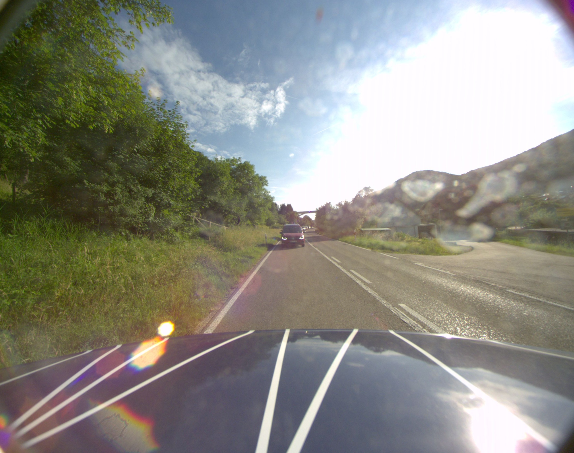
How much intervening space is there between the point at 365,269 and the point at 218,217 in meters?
17.1

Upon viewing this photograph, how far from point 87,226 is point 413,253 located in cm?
1509

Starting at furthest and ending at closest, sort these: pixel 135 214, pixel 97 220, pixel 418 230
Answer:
pixel 418 230, pixel 135 214, pixel 97 220

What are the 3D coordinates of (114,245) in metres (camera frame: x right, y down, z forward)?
(-5.71, 0.54, 6.63)

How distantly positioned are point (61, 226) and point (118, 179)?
223 centimetres

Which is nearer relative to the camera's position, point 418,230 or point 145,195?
point 145,195

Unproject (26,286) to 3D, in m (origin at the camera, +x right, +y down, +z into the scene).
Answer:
(-5.01, 1.10, 3.86)

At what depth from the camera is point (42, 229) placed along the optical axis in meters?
4.95

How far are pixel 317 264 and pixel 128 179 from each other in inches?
306

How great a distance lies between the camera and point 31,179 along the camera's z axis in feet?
20.4

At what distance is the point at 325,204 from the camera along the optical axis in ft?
201

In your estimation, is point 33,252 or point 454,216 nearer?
point 33,252

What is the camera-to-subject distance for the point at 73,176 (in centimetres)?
655

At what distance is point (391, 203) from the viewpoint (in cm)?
4288

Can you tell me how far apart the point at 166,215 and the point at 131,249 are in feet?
13.1

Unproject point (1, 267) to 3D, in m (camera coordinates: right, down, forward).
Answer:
(-5.47, 0.74, 3.84)

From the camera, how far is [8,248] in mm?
4159

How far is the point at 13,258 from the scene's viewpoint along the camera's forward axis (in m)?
4.02

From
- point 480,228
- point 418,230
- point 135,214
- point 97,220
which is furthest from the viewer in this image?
point 480,228

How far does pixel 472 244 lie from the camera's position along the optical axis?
71.4 ft

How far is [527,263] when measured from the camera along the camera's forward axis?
29.6 feet

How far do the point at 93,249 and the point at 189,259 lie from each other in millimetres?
2728

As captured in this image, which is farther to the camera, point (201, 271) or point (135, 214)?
point (135, 214)
